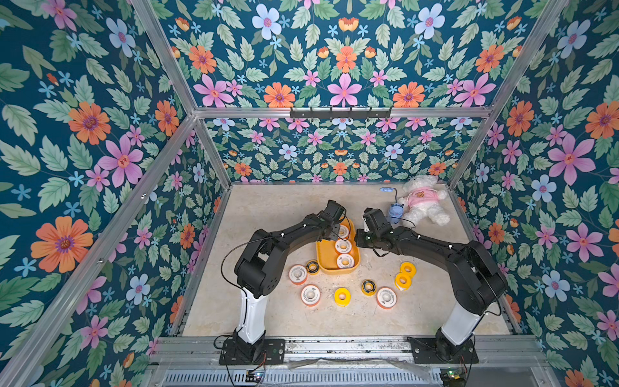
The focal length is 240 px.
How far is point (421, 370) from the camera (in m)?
0.709
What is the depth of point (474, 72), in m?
0.845
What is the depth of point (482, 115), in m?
0.954
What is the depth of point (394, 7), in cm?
69.8
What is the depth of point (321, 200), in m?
1.157
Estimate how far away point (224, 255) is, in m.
0.972
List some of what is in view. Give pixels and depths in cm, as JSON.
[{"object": "white perforated vent panel", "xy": [354, 378], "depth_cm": 71.2}, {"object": "white plush bear pink shirt", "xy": [422, 198], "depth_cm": 105.9}, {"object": "black hook rail", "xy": [310, 114], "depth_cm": 93.7}]
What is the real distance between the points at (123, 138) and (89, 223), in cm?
24.4
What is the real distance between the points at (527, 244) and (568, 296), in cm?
18.5
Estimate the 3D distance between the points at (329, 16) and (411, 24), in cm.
25.5
